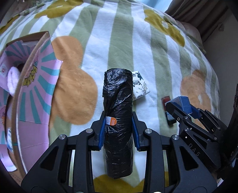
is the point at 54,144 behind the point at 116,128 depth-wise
No.
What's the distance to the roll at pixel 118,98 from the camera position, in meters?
The roll at pixel 118,98 sits about 0.104 m away.
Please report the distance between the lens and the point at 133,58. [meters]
About 0.248 m.
